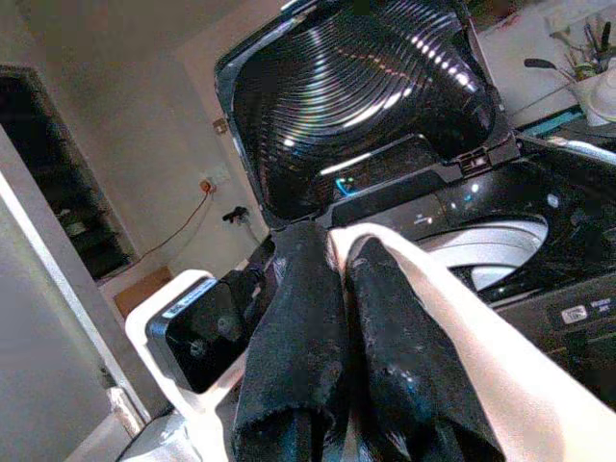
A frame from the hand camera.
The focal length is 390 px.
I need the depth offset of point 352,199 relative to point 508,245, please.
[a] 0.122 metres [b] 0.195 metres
[a] 0.122 metres
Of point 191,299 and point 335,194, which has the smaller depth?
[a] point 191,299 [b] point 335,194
[a] point 191,299
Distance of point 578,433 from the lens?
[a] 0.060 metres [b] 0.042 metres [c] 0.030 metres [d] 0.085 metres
[d] 0.085 metres
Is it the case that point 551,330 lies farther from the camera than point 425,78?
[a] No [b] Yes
[a] No
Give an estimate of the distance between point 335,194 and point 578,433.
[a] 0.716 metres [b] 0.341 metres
[a] 0.716 metres
